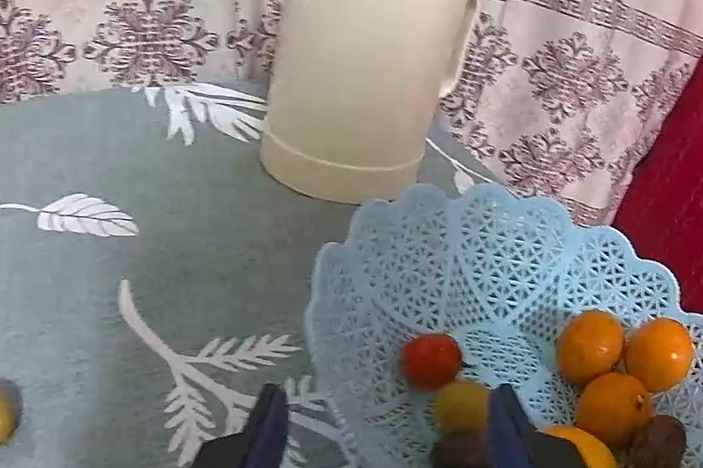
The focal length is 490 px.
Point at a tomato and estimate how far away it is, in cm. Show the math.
Location: (429, 360)
Edge pixels: (400, 365), (461, 358)
Size in pixels = sqrt((461 - 400)**2 + (365 - 358)**2) = 61 px
Real size ~ 2.7 cm
Depth = focal length * real size / size in pixels = 490 * 2.7 / 61 = 21.7 cm
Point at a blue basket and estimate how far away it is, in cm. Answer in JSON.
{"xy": [509, 263], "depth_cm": 27.8}
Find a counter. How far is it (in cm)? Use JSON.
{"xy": [71, 311], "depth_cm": 20.7}
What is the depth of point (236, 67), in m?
0.47
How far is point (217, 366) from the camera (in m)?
0.21
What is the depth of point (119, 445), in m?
0.17
